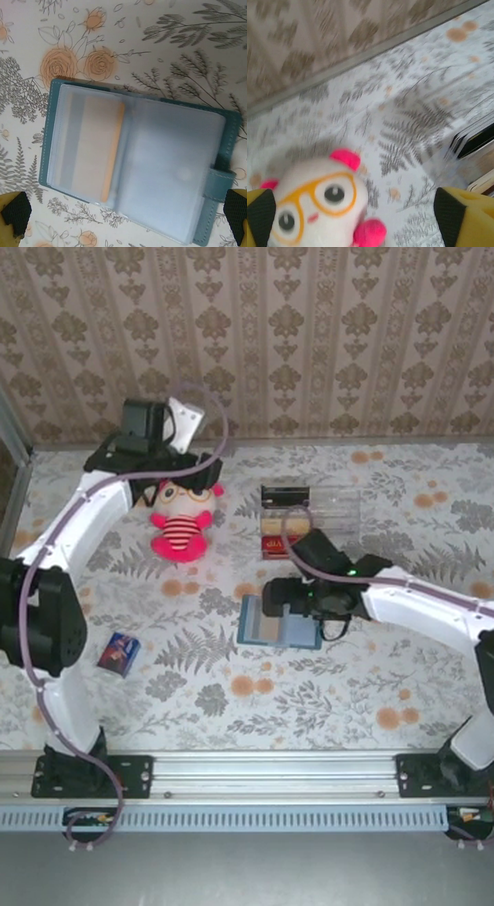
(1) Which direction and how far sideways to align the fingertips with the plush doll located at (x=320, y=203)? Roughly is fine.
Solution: To be in line with the plush doll located at (x=320, y=203), the fingertips should slide 33 mm left.
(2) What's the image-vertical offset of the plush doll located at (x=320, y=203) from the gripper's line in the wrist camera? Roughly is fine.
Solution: Looking through the wrist camera, the vertical separation between the gripper's forward line and the plush doll located at (x=320, y=203) is 95 mm down.
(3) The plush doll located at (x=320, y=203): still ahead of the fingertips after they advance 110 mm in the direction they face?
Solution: no
